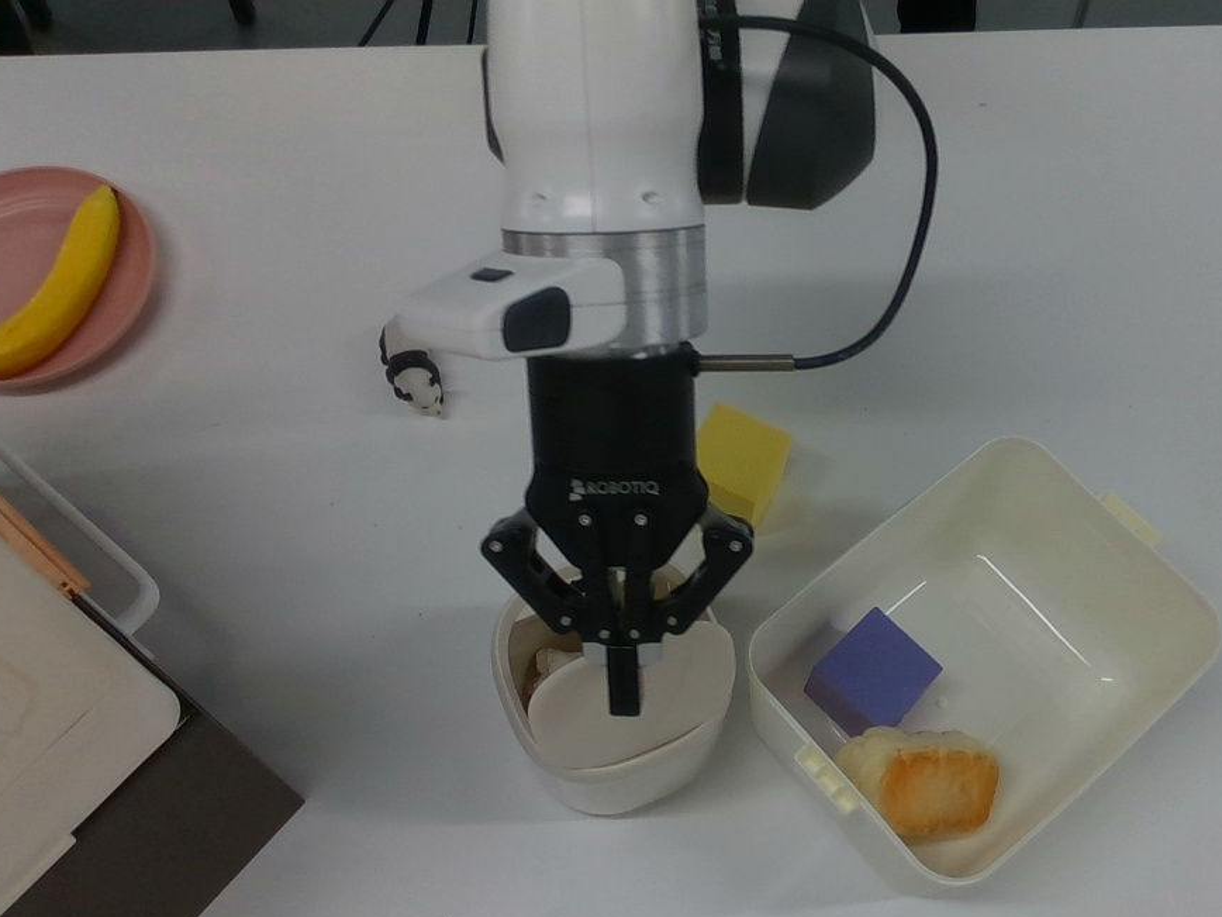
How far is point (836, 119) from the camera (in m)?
0.57
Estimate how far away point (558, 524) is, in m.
0.57
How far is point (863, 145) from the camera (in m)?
0.59
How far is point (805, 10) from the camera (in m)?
0.57
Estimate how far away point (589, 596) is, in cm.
57.2
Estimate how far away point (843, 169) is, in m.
0.59
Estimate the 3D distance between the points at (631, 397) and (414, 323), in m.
0.09
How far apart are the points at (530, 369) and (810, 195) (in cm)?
17.1
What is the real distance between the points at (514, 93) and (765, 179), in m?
0.14
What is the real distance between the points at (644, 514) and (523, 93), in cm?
18.3
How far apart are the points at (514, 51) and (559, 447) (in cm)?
16.0
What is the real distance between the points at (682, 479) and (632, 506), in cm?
2.6
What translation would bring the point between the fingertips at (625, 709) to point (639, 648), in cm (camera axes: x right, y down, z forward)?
0.8, -3.1, -1.7
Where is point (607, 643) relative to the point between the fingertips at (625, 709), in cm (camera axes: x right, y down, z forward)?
-0.7, -3.4, -2.2
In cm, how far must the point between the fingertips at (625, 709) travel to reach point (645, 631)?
4.8
